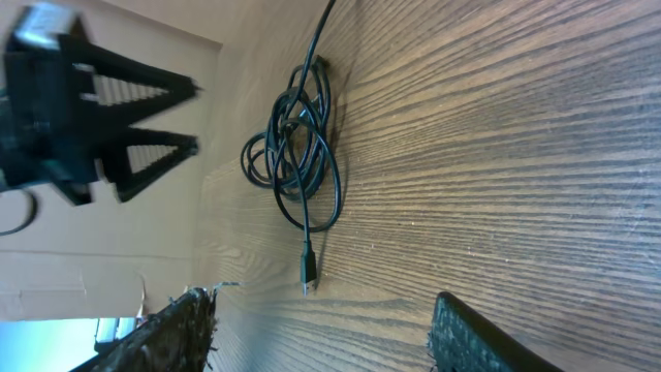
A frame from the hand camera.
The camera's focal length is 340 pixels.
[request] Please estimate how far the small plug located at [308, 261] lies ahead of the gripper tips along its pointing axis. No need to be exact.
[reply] Approximately 17 cm
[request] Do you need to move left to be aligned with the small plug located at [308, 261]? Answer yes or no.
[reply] Yes
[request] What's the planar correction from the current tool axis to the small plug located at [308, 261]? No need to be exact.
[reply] Left by 2 cm / down by 12 cm
